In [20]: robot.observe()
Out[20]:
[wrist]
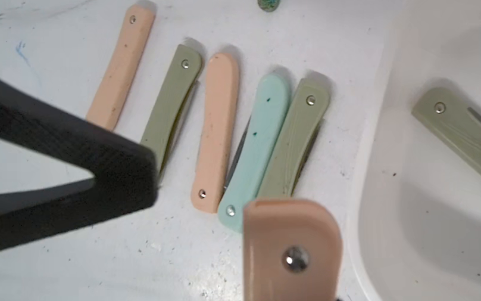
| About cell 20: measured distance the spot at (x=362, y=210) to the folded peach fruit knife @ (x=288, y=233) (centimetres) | 9.8 |
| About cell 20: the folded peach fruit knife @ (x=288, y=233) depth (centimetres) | 9.2 |
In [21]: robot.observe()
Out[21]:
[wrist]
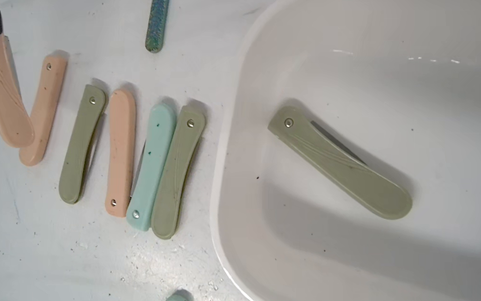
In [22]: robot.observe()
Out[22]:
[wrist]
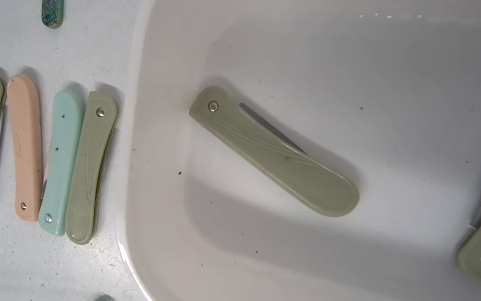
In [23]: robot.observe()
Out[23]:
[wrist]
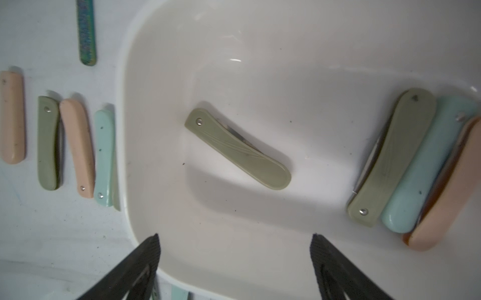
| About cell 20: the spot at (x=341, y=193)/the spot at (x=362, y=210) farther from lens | spot at (x=341, y=193) |
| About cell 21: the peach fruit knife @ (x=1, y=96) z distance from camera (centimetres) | 21.6 |
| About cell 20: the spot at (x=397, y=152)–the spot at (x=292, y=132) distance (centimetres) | 6.4 |
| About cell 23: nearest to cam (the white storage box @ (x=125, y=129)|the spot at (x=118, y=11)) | white storage box @ (x=125, y=129) |
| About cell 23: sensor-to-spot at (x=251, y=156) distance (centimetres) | 15.0 |
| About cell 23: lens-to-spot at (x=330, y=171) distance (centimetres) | 14.6 |
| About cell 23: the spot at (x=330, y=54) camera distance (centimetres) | 13.0 |
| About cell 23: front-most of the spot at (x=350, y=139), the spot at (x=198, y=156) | spot at (x=350, y=139) |
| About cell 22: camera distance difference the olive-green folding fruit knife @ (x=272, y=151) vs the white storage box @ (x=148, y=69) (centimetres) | 4.8 |
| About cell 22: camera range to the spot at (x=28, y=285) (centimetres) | 20.2 |
